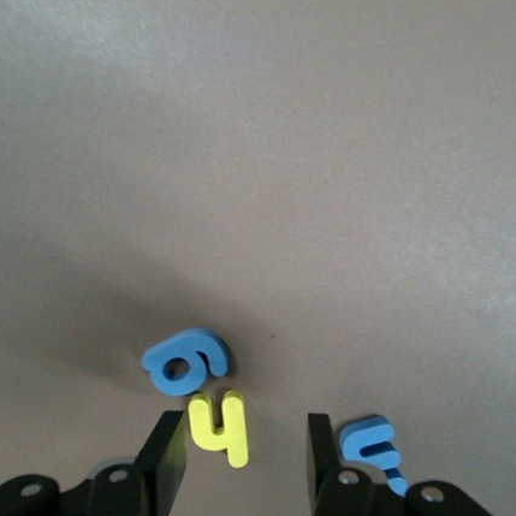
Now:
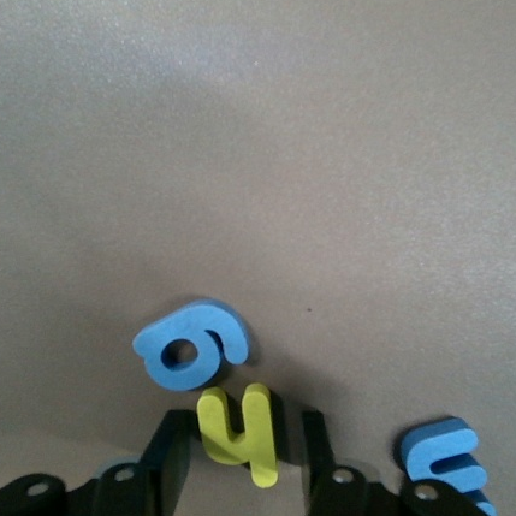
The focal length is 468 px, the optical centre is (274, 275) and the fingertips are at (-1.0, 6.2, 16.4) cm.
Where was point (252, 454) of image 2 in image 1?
[229, 443]
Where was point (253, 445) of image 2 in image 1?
[230, 436]
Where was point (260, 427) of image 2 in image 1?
[235, 423]
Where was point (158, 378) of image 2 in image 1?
[160, 386]
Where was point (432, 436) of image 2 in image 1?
[361, 429]
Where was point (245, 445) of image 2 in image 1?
[224, 436]
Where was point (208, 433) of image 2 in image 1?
[196, 428]
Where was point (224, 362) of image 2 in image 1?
[209, 375]
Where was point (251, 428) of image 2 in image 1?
[229, 424]
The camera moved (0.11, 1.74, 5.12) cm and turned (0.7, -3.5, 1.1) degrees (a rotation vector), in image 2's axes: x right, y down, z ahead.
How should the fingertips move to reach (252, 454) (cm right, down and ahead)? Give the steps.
In image 1: (229, 443)
Lens distortion: small
Without the rotation = (229, 443) rotated by (-0.7, 3.5, -1.1) degrees = (261, 449)
Shift in x = 261 − 252 = 9 px, too small to triangulate
Estimated depth ≈ 14.8 cm
Right of the camera = (x − centre x) × depth ÷ focal length = (252 − 274) × 14.8 ÷ 468 = -0.7 cm
Down from the camera = (y − centre y) × depth ÷ focal length = (454 − 275) × 14.8 ÷ 468 = 5.7 cm
Offset = (right, down, depth) − fingertips = (-0.7, 5.7, 14.8) − (-1.0, 6.2, 16.4) = (0.3, -0.5, -1.6) cm
If I closed now, would that point be between the fingertips? yes
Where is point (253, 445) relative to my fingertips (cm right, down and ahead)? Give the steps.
In image 1: (230, 436)
Lens distortion: small
Without the rotation = (230, 436) rotated by (-0.7, 3.5, -1.1) degrees = (262, 442)
Shift in x = 262 − 253 = 9 px, too small to triangulate
Estimated depth ≈ 14.8 cm
Right of the camera = (x − centre x) × depth ÷ focal length = (253 − 274) × 14.8 ÷ 468 = -0.7 cm
Down from the camera = (y − centre y) × depth ÷ focal length = (445 − 275) × 14.8 ÷ 468 = 5.4 cm
Offset = (right, down, depth) − fingertips = (-0.7, 5.4, 14.8) − (-1.0, 6.2, 16.4) = (0.3, -0.8, -1.6) cm
If I closed now, would that point be between the fingertips? yes
